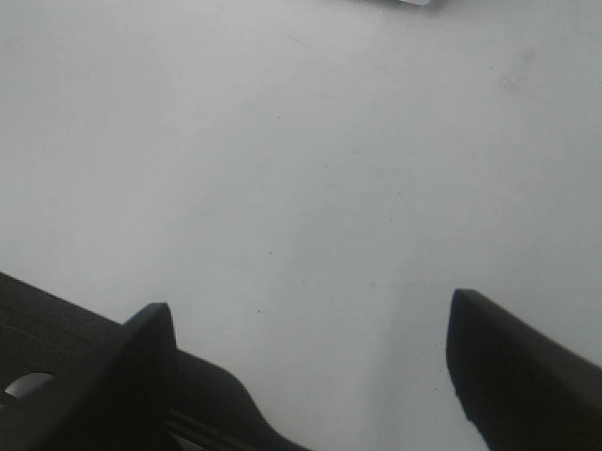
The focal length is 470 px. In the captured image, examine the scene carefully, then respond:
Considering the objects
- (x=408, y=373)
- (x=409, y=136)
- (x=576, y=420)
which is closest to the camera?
(x=576, y=420)

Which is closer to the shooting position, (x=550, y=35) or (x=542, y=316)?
(x=542, y=316)

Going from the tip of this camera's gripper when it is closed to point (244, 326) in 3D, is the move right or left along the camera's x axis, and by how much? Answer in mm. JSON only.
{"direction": "left", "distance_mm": 41}

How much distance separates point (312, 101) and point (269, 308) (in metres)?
0.170

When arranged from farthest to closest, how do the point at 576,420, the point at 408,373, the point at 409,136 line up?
the point at 409,136
the point at 408,373
the point at 576,420

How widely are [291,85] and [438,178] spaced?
14.2cm

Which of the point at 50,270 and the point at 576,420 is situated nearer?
the point at 576,420

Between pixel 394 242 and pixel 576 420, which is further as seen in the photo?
pixel 394 242

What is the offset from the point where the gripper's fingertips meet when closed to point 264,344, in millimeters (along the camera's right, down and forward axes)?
(-25, 64, 210)

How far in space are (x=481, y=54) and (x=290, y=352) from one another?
0.929 ft

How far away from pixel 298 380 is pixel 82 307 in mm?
167

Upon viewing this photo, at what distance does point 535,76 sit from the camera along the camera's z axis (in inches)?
14.98

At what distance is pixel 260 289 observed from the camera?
0.342 meters

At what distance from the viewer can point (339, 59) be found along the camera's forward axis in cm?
39.8

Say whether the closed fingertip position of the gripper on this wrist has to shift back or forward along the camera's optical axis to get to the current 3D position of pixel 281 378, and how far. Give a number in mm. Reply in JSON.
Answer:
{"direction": "forward", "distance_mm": 202}

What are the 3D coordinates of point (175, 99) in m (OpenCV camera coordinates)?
(-0.105, -0.091, 0.396)

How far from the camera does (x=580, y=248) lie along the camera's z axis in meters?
0.336

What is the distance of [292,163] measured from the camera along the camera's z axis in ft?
1.215

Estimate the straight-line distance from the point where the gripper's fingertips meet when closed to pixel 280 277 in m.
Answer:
0.225

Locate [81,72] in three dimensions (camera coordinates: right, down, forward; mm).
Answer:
(-190, -117, 410)

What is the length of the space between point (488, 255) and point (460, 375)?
24.9 cm

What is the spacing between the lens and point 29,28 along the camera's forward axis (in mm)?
428

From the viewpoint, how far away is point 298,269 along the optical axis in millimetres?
345

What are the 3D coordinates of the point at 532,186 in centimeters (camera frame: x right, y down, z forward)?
(17.2, -1.6, 35.2)

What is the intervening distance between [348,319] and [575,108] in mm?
242

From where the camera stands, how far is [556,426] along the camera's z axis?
0.073 m

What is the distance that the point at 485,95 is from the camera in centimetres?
37.8
